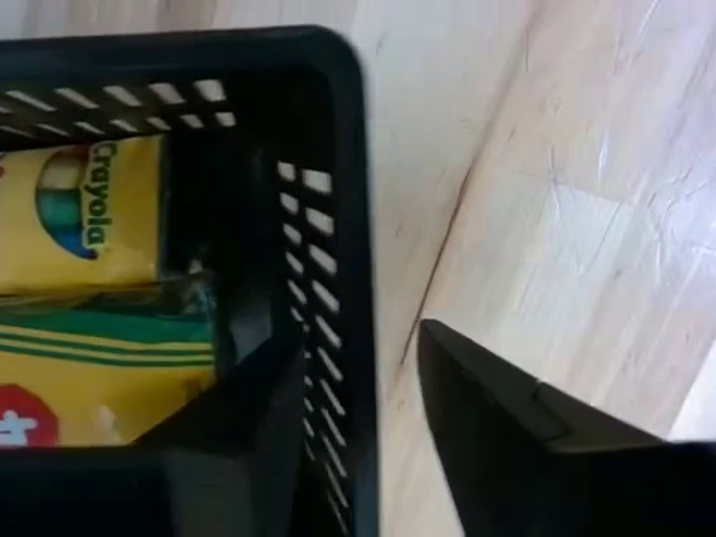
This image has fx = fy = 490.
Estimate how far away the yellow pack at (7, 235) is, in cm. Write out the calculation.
Physical size ~ 2.9 cm
Endpoints: (2, 153), (12, 293)
Size in the image = sqrt((12 - 2)**2 + (293 - 153)**2) = 140 px
Distance = focal length * physical size / size in the image = 490 * 2.9 / 140 = 10.2 cm
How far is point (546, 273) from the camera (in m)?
0.151
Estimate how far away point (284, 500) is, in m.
0.078
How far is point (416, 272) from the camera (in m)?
0.147
